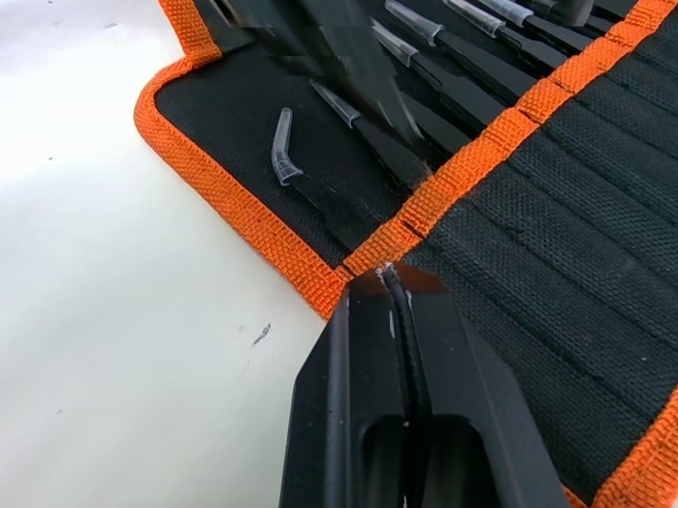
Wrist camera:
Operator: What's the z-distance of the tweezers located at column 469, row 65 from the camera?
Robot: Roughly 0.136 m.
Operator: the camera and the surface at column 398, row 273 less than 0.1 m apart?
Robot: Yes.
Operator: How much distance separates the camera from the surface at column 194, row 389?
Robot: Roughly 0.107 m.
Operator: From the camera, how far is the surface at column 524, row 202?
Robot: Roughly 0.111 m.
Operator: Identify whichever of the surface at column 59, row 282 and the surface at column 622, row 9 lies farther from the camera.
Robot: The surface at column 622, row 9.
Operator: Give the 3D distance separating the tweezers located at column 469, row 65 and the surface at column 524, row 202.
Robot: Roughly 0.051 m.
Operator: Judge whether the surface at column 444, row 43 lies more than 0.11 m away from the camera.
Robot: Yes.
